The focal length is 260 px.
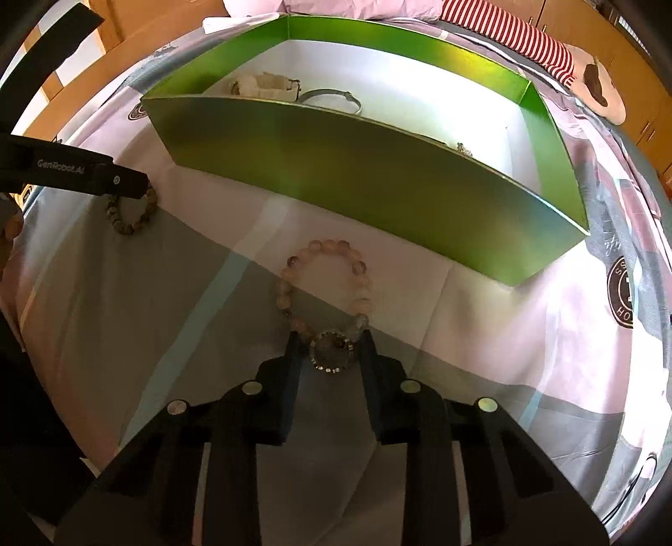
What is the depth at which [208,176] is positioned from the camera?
0.547ft

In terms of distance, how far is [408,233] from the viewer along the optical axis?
5.60 inches

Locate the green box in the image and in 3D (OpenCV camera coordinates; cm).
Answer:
(378,185), at (2.2, -4.2, 11.8)

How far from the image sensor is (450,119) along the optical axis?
0.662 ft

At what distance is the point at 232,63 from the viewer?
16.5cm

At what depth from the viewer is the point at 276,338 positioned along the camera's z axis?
0.418 ft

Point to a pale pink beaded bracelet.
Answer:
[325, 289]

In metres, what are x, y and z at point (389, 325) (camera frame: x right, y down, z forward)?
(0.030, 0.027, 0.131)

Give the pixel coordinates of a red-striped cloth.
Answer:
(512,33)

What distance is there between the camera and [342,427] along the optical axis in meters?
0.111

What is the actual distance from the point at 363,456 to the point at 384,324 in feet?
0.232

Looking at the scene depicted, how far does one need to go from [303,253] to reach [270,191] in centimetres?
5.1

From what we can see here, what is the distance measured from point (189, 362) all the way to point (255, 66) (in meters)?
0.269

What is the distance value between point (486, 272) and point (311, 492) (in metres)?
0.158

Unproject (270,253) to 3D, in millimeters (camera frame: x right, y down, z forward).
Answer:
(-35, -12, 145)

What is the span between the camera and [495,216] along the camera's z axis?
0.099 metres

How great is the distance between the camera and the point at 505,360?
0.122 meters

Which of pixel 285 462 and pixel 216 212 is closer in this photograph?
pixel 285 462

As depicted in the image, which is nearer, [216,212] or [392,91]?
[216,212]

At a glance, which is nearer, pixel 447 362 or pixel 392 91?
pixel 447 362
